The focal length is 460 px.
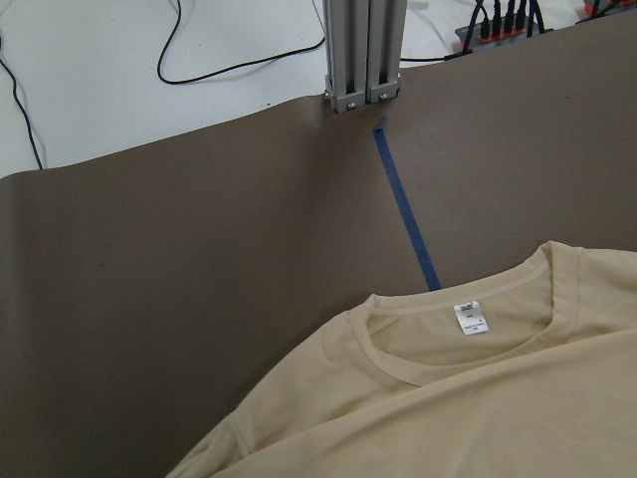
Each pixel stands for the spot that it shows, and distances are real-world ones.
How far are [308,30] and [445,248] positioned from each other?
0.40 meters

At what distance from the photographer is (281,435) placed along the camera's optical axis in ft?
1.16

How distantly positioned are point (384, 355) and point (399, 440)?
6.3cm

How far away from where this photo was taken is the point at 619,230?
39.2 cm

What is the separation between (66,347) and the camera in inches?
15.41

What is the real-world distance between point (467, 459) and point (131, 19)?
27.42 inches

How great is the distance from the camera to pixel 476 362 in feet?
1.19

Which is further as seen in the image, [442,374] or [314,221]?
[314,221]

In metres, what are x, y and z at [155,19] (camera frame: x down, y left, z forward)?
(-0.315, 0.237, 0.663)

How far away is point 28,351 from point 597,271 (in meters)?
0.48

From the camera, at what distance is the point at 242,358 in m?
0.38

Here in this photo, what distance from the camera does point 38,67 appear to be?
647 millimetres

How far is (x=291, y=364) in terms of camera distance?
370 millimetres

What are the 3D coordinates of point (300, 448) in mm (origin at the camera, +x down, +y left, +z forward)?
(159, 15, 348)

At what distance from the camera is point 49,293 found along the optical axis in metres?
0.41

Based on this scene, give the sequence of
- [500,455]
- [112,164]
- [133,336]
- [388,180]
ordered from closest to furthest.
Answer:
[500,455]
[133,336]
[388,180]
[112,164]

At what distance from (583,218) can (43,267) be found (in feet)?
1.58

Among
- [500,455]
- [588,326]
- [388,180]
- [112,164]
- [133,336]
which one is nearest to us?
[500,455]

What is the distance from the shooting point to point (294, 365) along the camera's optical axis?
0.37 meters

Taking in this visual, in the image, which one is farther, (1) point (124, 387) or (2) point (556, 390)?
(1) point (124, 387)

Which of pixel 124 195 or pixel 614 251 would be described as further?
pixel 124 195

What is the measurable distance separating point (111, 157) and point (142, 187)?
0.164ft

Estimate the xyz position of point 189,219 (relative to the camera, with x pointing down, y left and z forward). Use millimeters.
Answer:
(-17, 120, 426)
